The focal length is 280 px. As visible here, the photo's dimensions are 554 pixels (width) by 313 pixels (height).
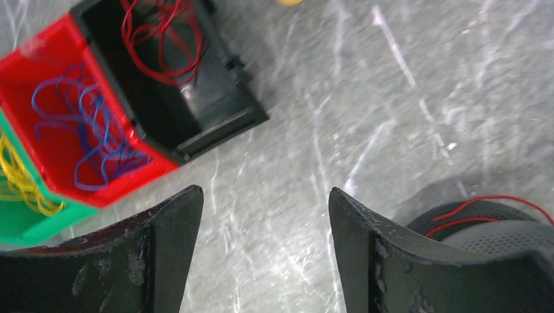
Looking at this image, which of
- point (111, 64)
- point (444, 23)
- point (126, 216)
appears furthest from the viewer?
point (126, 216)

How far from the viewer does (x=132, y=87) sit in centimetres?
29.2

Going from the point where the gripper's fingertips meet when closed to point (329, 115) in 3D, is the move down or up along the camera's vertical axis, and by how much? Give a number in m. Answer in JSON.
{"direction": "up", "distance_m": 0.067}

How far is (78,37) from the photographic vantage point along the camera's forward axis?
0.270 metres

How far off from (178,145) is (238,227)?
0.128 m

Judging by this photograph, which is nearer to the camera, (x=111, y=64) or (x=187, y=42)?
(x=111, y=64)

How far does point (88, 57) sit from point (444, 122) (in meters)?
0.376

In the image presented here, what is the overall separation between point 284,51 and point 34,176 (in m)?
0.304

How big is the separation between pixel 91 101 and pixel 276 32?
24.1cm

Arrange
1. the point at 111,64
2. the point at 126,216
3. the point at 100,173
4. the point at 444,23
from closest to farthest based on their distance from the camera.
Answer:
the point at 111,64 → the point at 444,23 → the point at 100,173 → the point at 126,216

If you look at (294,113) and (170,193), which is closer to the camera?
(294,113)

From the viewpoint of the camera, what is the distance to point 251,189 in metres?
0.352

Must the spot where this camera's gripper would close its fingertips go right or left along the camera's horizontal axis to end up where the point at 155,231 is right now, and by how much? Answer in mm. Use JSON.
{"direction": "left", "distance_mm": 33}

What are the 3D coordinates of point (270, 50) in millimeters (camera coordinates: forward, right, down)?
(326, -7, -125)

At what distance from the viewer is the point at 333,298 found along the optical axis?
1.175ft

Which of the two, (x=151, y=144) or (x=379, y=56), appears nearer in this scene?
(x=151, y=144)

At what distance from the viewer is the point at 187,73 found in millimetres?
339

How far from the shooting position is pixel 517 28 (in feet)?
0.949

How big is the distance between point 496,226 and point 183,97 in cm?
35.6

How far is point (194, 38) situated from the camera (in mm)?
331

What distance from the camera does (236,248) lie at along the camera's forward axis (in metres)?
0.366

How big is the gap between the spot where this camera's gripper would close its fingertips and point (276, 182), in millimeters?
198

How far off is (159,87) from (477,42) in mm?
361

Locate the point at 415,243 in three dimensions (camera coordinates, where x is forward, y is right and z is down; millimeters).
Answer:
(75, 37, 23)

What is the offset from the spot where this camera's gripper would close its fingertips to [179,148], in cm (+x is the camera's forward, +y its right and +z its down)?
(15.9, -10.0, -2.8)

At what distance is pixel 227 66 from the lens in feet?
0.842

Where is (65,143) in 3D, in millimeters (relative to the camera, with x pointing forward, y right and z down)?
(328, -249, -17)
